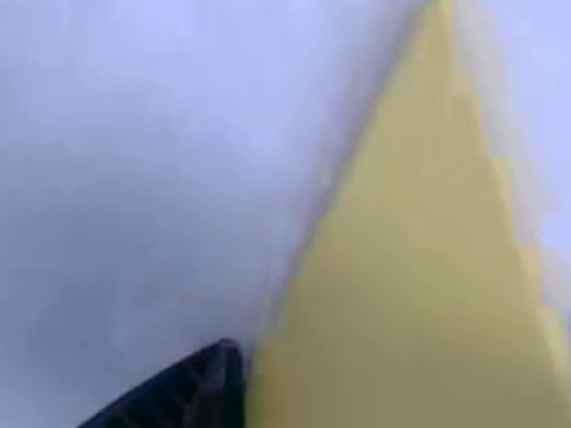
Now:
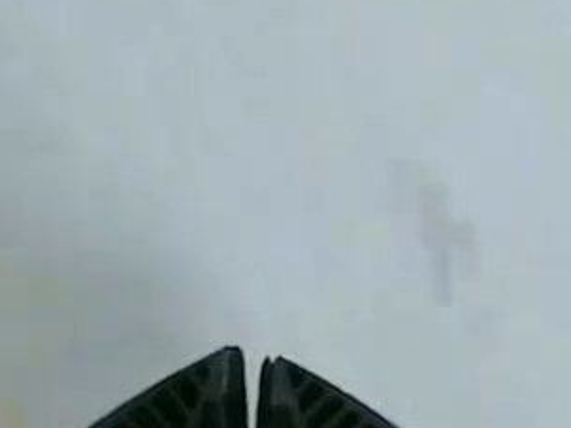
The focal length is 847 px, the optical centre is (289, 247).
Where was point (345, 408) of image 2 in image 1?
on the gripper
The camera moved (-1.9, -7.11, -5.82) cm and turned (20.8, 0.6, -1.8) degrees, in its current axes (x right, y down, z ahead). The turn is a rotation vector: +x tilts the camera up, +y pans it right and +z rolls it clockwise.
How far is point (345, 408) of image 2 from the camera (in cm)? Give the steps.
Same point in image 1: it moves with the camera, so can't triangulate
Estimated depth ~ 11.2 cm
